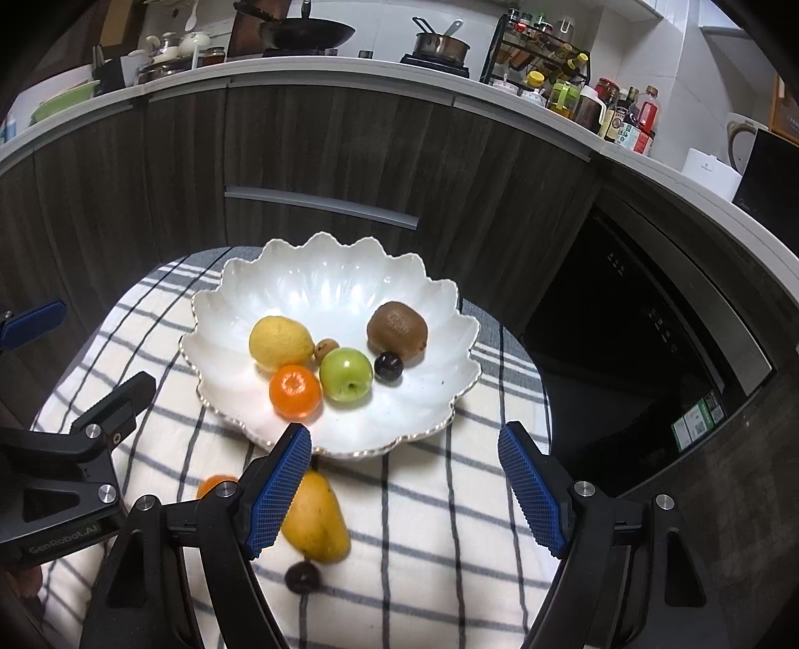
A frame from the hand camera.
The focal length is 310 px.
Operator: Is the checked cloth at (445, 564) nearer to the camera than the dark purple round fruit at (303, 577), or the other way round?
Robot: Looks like the dark purple round fruit.
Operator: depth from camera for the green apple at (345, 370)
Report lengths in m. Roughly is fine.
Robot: Depth: 0.25 m.
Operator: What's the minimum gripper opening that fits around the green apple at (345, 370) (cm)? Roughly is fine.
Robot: roughly 5 cm
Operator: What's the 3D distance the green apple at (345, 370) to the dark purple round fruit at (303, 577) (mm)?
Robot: My estimate is 168 mm.
